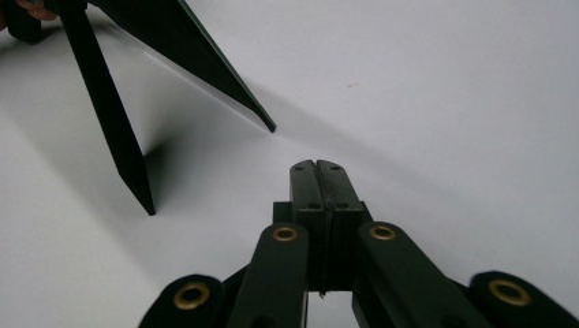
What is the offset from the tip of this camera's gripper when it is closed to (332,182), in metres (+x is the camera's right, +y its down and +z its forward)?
(0.005, -0.001, -0.019)

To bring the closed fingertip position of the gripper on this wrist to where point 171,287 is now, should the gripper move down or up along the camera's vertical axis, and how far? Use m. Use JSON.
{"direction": "down", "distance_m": 0.018}

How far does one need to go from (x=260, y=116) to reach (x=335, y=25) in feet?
0.399

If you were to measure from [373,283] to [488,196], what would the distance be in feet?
0.442

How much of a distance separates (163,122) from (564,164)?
254 millimetres

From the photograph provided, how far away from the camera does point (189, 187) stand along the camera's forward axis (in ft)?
0.613

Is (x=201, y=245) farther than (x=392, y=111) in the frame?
No

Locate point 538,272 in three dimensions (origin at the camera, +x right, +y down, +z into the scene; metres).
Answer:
(0.119, 0.052, 0.141)

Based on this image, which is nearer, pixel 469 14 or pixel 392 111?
pixel 392 111

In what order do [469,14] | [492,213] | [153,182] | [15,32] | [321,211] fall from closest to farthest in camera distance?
[321,211] < [492,213] < [153,182] < [469,14] < [15,32]

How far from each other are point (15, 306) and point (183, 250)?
0.315 ft

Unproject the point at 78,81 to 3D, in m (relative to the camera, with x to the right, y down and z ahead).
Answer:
(-0.181, -0.071, 0.253)

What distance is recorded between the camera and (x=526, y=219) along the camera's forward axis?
15.3 centimetres

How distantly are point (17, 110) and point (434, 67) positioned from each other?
1.095ft

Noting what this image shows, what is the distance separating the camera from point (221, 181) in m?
0.187

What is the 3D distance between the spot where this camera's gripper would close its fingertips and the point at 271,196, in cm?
6.9

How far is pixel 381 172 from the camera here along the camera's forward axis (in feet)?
0.578

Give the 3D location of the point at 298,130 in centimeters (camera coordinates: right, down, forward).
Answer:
(0.6, -2.2, 19.9)

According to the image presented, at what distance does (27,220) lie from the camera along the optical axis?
0.623ft

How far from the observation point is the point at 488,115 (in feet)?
0.613

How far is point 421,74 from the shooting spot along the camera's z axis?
8.29 inches

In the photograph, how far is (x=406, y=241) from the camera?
68 mm

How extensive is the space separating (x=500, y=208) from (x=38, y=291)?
0.258 meters

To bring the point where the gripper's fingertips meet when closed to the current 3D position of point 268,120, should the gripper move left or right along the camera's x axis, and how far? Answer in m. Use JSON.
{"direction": "left", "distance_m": 0.022}

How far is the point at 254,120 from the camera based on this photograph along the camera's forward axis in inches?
8.16

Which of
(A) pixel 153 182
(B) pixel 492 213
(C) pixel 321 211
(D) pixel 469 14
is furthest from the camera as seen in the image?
(D) pixel 469 14

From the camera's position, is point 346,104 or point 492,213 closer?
point 492,213
